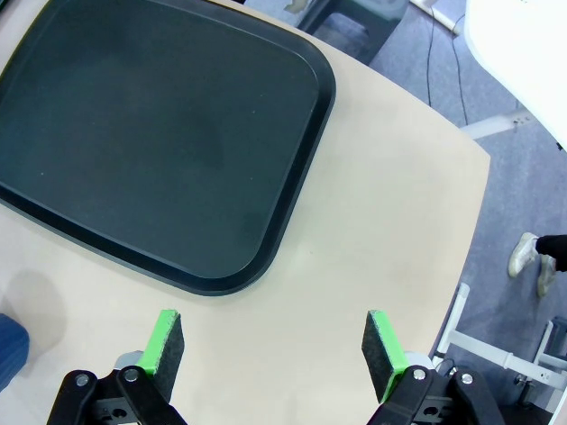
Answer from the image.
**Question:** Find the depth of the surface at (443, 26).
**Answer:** 56.2 inches.

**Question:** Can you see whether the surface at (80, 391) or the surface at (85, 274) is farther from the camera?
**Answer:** The surface at (85, 274).

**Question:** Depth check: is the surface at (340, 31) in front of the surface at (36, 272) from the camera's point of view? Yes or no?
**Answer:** No.

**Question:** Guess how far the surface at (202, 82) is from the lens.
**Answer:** 11.5 inches.

